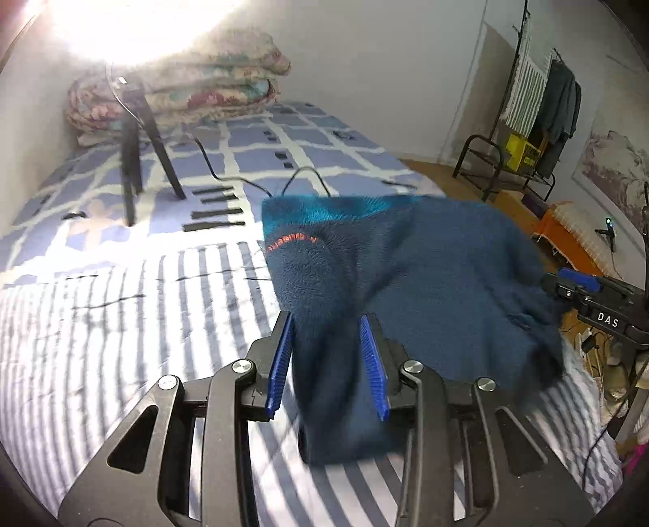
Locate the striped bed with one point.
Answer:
(102,323)

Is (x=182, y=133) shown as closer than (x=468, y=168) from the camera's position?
Yes

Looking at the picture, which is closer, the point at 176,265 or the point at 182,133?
the point at 176,265

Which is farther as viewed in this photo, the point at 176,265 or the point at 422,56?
the point at 422,56

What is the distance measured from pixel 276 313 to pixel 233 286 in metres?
0.048

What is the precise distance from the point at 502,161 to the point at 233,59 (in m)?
1.670

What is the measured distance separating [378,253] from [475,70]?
218.1 centimetres

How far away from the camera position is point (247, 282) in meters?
0.217

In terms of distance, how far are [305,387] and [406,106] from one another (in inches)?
69.50

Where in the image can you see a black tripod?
(137, 150)

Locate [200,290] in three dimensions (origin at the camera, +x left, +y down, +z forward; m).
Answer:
(0.111, 0.028, 0.201)

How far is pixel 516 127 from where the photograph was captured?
1.278m

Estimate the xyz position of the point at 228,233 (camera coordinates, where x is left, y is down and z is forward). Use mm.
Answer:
(112, -29, 270)

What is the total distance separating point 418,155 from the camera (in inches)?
67.67

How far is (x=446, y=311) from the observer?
0.498 feet

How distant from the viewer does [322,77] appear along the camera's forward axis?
1081 mm

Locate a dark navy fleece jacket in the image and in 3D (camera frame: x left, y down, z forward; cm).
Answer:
[425, 284], at (-7.1, 1.8, 16.6)

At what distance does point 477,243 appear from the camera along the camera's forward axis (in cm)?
19.5

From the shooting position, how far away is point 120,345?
142 mm

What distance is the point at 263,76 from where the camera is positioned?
613mm
